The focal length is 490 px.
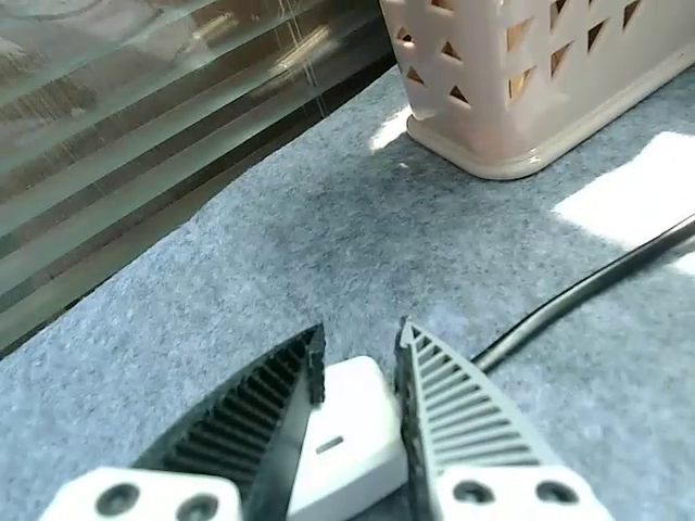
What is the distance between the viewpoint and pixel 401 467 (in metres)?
0.111

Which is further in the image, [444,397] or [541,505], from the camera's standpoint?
[444,397]

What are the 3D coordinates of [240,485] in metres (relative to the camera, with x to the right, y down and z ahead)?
(-0.017, 0.035, 0.077)

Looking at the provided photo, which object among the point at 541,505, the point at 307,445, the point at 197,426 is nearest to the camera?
the point at 541,505

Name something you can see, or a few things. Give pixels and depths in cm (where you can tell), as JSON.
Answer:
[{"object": "basket", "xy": [521, 88]}, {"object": "cable", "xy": [586, 287]}, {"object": "white socket block", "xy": [350, 435], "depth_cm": 11.2}]

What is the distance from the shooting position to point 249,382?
0.105 m

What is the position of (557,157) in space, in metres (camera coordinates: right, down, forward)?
(0.090, -0.044, 0.213)

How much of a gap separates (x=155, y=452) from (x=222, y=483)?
0.065ft

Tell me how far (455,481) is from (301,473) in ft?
0.153

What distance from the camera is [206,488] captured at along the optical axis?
0.227 feet

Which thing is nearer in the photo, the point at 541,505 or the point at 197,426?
the point at 541,505

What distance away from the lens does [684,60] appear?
21.7 centimetres

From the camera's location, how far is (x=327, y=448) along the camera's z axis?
11.1 centimetres

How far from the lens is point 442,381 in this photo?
0.102 metres

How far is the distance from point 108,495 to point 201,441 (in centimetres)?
1.8

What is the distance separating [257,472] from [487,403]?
43 mm

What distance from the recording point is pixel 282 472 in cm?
9.4

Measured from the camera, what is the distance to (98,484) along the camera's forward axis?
71 mm
